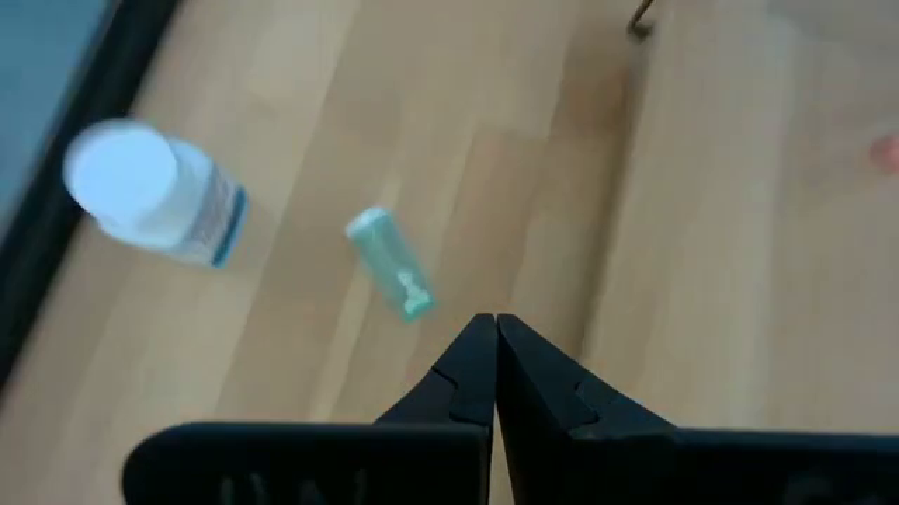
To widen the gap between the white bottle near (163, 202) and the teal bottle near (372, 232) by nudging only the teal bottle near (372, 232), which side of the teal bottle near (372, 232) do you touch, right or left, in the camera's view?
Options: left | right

left

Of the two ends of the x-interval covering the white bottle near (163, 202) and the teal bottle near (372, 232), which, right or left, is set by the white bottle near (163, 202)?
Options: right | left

left

